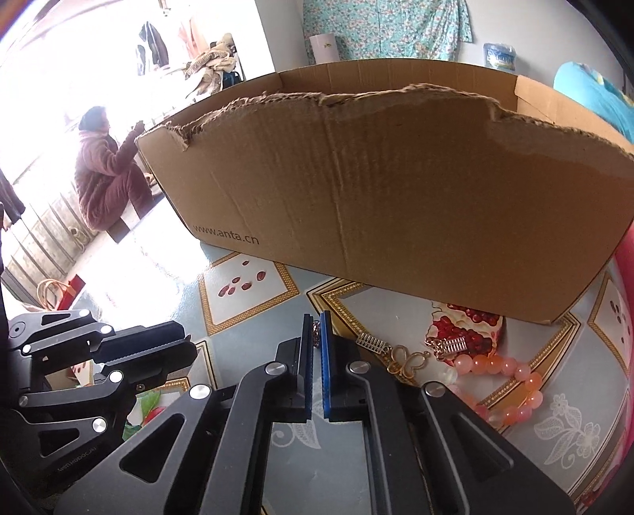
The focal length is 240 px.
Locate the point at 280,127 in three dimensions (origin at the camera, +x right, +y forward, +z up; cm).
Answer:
(-1.3, 8.5, 5.3)

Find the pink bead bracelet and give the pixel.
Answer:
[518, 374]

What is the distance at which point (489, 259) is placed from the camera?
89 mm

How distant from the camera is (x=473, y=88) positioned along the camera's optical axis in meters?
0.171

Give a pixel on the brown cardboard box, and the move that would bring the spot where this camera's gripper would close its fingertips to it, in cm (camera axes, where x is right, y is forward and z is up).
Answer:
(377, 190), offset (2.4, -3.7, 6.5)

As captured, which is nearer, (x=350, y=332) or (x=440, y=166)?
(x=440, y=166)

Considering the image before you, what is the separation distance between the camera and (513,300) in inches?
3.83

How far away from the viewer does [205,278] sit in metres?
0.184

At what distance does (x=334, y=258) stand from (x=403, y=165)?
7.5cm

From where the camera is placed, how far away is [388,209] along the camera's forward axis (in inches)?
3.83

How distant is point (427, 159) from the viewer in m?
0.071

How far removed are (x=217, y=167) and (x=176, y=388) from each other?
0.456ft

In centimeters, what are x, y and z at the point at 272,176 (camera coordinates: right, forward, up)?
(-2.0, 11.1, 4.1)

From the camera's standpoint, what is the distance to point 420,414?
0.203 ft

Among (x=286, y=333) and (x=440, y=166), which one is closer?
(x=440, y=166)

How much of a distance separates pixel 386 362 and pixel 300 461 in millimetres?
68

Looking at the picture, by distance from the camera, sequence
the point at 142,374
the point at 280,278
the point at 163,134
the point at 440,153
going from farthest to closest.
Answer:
1. the point at 280,278
2. the point at 163,134
3. the point at 142,374
4. the point at 440,153

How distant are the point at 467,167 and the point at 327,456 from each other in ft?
0.440

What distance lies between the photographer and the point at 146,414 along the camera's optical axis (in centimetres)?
11.1
